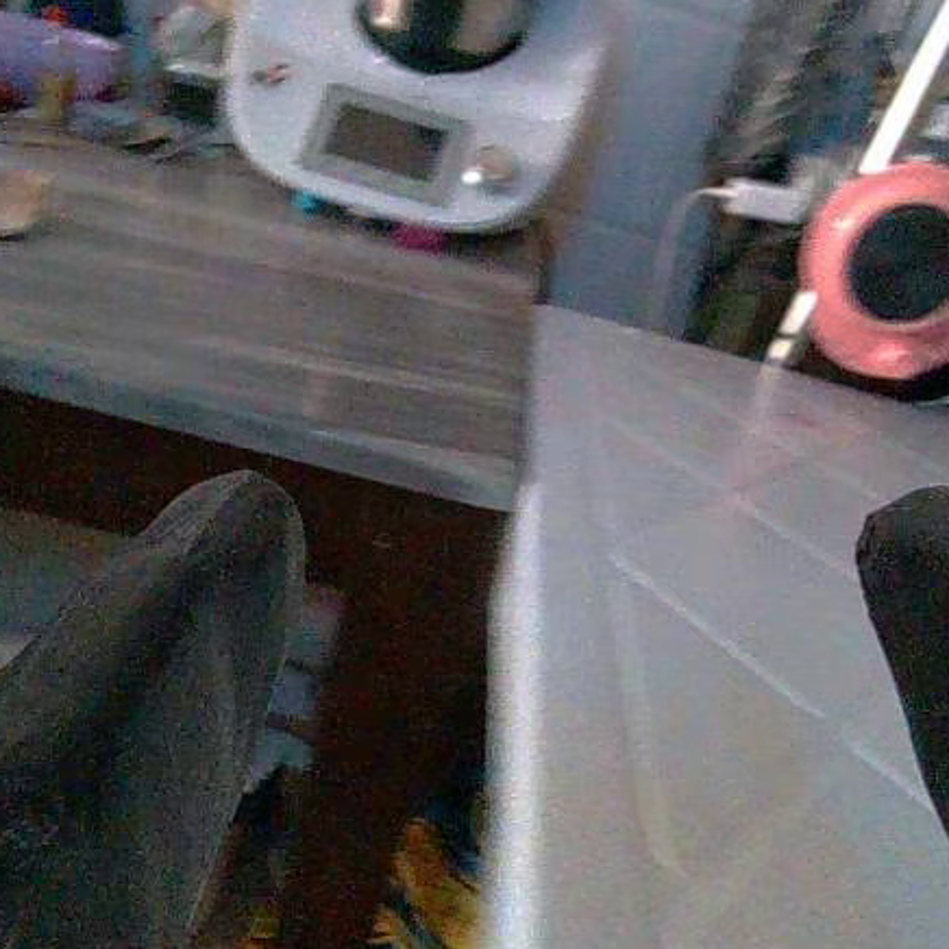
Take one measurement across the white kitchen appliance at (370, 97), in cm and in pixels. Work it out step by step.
Actual size: about 29.3 cm
Endpoints: (220, 97), (593, 97)
Apparent size = 593 - 220 = 373 px
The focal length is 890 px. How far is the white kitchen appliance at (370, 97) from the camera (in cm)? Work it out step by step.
Distance = focal length * actual size / apparent size = 890 * 29.3 / 373 = 69.9 cm
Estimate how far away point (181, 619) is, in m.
0.07
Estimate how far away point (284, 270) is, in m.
0.51
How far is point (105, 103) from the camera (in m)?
0.79
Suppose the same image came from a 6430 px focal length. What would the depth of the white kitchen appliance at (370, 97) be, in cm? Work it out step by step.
Distance = focal length * actual size / apparent size = 6430 * 29.3 / 373 = 505.1 cm
